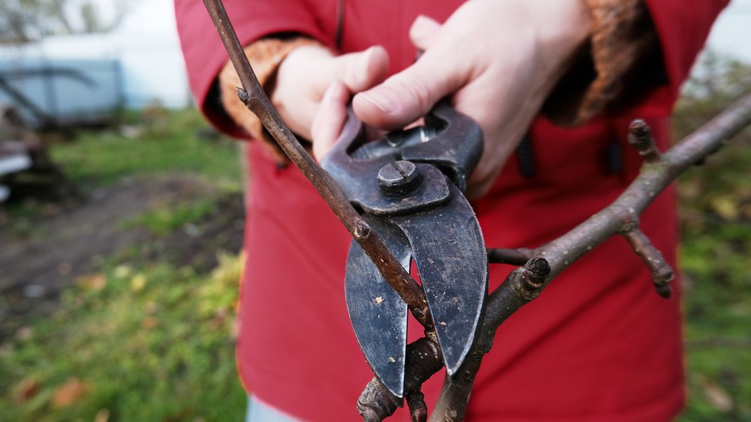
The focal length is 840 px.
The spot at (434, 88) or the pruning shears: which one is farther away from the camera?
spot at (434, 88)
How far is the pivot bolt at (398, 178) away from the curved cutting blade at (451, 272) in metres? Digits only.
0.05
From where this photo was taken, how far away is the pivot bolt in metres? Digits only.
0.33
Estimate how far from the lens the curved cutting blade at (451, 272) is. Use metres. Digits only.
0.30
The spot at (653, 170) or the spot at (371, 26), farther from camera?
spot at (371, 26)
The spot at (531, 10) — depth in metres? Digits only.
0.41
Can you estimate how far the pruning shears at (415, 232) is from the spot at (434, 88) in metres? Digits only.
0.09
